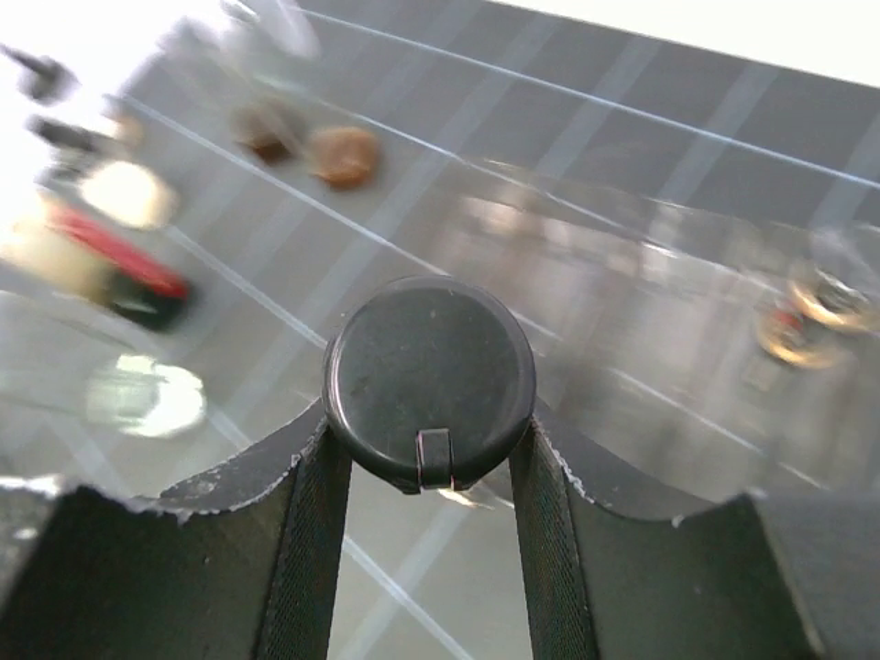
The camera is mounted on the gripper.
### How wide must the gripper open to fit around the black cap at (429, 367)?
4.0cm

